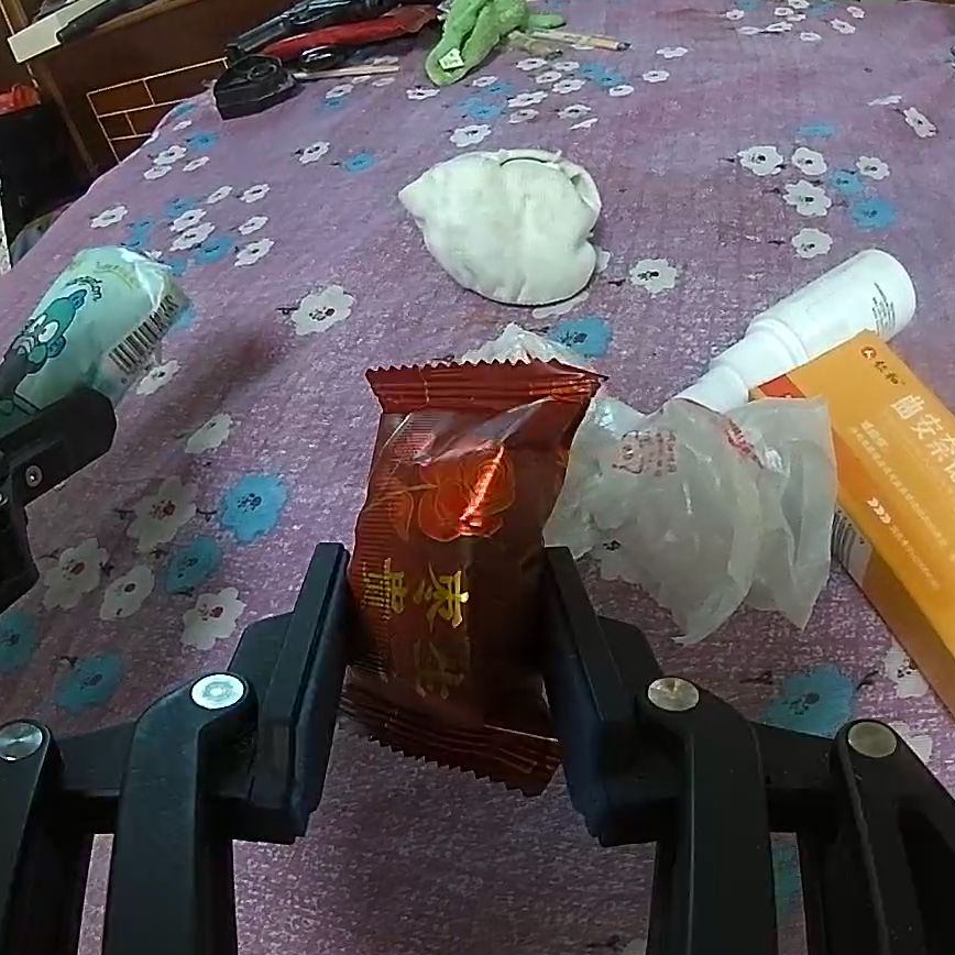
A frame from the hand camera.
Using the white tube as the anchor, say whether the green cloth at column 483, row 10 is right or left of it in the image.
Left.
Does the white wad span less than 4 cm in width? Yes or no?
No.
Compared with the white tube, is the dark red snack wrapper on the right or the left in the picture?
Left.
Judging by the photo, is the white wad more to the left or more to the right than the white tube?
Left.
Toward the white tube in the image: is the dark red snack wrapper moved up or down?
Up.
